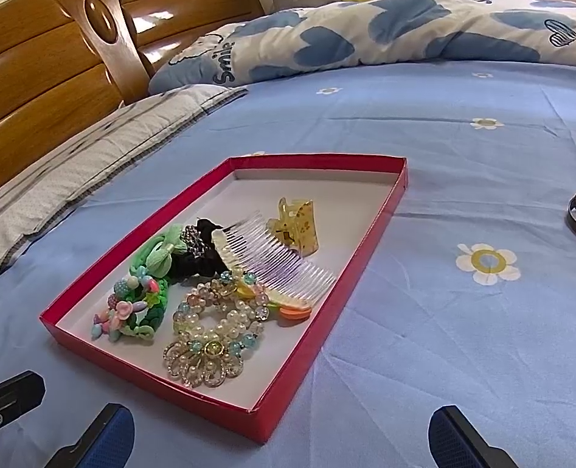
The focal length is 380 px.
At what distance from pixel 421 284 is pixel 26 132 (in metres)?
1.00

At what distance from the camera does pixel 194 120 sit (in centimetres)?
77.3

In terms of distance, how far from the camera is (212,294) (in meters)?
0.24

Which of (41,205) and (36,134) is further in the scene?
(36,134)

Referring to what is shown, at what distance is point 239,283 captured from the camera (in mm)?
231

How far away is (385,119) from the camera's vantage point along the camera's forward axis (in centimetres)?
50.7

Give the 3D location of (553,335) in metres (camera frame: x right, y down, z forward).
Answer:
(0.151, 0.050, 0.167)

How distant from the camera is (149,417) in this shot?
178 mm

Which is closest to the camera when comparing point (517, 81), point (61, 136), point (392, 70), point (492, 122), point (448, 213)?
point (448, 213)

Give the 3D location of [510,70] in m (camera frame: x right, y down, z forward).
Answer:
(0.476, -0.380, 0.659)

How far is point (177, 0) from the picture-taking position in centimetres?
119.3

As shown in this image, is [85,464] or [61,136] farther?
[61,136]

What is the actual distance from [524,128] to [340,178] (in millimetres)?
272

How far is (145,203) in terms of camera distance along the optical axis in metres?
0.46

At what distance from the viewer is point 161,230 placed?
0.35m

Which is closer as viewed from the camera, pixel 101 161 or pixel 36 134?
pixel 101 161

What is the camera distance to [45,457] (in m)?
0.16

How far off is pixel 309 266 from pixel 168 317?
0.351 ft

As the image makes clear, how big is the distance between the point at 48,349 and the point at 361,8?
3.169 ft

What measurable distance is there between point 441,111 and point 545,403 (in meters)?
0.46

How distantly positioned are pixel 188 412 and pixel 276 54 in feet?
2.97

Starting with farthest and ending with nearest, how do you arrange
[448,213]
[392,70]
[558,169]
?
[392,70] > [558,169] > [448,213]

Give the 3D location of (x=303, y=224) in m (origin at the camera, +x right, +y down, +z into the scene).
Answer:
(0.011, -0.007, 0.270)
